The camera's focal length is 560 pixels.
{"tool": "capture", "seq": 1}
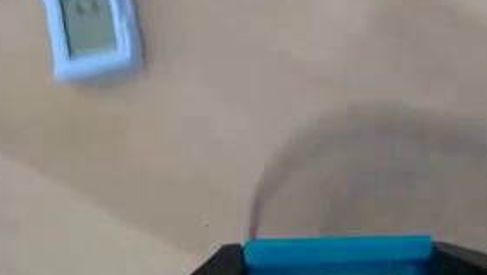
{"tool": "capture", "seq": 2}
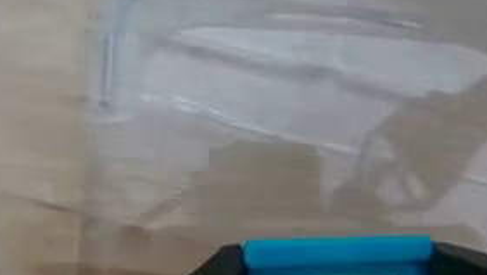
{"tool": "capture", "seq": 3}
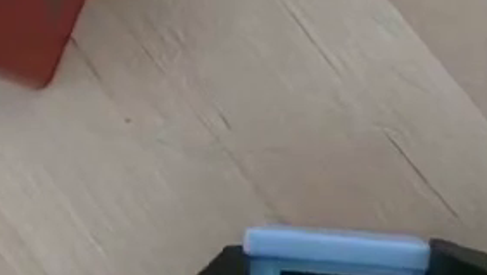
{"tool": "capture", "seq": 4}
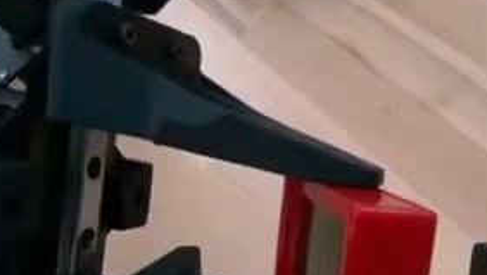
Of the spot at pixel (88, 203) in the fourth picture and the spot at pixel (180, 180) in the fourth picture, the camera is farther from the spot at pixel (180, 180) in the fourth picture.
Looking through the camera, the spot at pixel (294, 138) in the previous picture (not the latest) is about 12 cm away.
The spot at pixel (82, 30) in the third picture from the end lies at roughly 14 cm from the camera.
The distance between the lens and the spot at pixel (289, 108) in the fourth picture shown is 42 cm.
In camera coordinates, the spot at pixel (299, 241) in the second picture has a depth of 10 cm.
